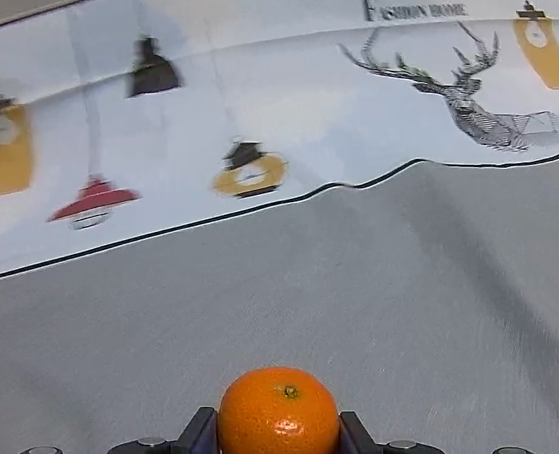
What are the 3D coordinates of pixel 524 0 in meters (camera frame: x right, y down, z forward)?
(0.298, -0.293, 0.520)

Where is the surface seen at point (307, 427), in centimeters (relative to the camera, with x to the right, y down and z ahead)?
(0.7, 5.0, 11.9)

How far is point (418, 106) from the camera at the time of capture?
1.527 ft

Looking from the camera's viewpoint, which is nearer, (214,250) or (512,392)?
(512,392)

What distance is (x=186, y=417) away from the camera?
0.737 ft

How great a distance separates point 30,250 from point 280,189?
8.17 inches

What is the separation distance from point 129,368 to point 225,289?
0.077 metres

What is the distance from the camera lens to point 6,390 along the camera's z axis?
0.251 metres

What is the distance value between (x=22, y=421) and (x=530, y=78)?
575mm

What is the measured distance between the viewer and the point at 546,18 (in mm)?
522

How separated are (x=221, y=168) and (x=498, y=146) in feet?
0.801

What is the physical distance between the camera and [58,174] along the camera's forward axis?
45.1cm

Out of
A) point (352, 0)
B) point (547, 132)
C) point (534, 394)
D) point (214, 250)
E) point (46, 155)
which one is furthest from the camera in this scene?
point (352, 0)

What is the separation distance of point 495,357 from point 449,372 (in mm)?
26

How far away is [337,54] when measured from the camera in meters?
0.512

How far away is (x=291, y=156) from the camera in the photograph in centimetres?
41.5

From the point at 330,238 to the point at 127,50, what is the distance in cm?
31.4

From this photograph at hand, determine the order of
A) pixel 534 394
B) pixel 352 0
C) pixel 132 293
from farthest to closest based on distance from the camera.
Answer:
1. pixel 352 0
2. pixel 132 293
3. pixel 534 394

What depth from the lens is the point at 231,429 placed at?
4.75 inches

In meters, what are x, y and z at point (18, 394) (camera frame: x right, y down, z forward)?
(-0.152, 0.092, 0.248)

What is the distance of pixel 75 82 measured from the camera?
0.471 meters

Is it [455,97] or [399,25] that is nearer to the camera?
[455,97]

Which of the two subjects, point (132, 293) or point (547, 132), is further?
point (547, 132)
